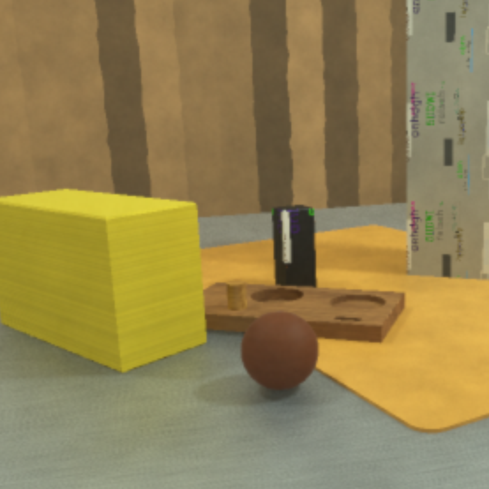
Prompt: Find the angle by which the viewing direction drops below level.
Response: About 11°

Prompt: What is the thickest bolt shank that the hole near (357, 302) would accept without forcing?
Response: About 0.037 m

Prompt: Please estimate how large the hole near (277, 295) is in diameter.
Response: About 0.037 m

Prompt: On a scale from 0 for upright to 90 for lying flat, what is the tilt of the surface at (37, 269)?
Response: About 0°

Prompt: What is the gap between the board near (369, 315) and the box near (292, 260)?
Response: About 0.017 m

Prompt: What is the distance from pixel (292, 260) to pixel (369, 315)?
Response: About 0.111 m

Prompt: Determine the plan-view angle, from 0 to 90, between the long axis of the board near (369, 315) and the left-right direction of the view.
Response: About 23°

